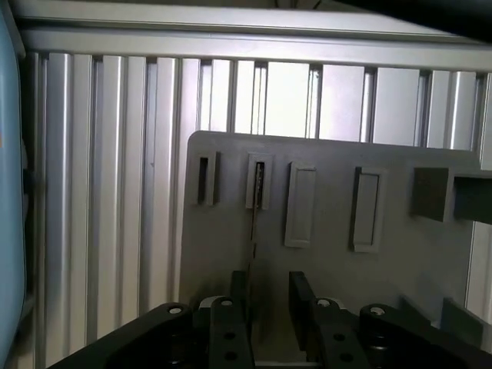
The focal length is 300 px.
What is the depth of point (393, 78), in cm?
21.7
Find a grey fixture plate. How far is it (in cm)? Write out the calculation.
Position in the image: (419, 259)
Endpoints: (182, 242), (468, 262)
Span in the image = √((468 − 182)² + (262 − 242)²) = 287 px
Physical span ≈ 20.7 cm
Distance = focal length × physical span / span in the image = 300 × 20.7 / 287 = 21.6 cm
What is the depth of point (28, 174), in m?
0.207
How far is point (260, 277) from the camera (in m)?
0.219
